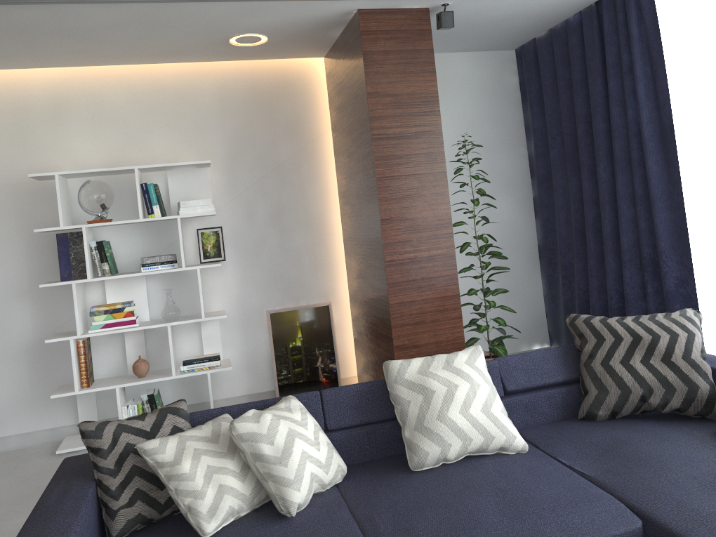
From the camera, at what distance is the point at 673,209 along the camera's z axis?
3621 millimetres

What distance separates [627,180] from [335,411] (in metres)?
2.50

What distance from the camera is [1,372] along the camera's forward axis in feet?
14.0

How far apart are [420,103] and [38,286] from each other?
9.44 ft

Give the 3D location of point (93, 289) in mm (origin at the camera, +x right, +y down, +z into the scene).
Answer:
(-1856, 145, 4387)

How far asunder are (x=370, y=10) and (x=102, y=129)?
6.92 ft

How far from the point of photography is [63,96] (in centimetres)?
426

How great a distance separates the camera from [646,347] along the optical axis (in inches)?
108

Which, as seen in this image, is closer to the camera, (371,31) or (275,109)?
(371,31)

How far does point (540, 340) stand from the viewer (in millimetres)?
5140

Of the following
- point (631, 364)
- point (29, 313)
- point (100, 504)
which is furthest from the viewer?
point (29, 313)

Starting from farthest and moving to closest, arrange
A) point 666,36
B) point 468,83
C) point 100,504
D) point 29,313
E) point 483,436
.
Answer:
1. point 468,83
2. point 29,313
3. point 666,36
4. point 483,436
5. point 100,504

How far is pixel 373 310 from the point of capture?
4072 millimetres

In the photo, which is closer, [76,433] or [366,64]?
[366,64]

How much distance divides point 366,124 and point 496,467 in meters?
2.13

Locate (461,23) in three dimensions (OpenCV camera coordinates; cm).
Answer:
(70, -166, 407)

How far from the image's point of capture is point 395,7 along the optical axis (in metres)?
3.61

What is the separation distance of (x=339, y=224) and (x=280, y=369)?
1.17 m

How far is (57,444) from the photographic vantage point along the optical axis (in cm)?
433

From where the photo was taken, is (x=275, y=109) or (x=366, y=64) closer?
(x=366, y=64)

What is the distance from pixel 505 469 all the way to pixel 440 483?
256 millimetres

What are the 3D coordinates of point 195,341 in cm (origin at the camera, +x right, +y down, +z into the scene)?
(-118, 53, 458)

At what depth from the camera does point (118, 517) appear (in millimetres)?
2178
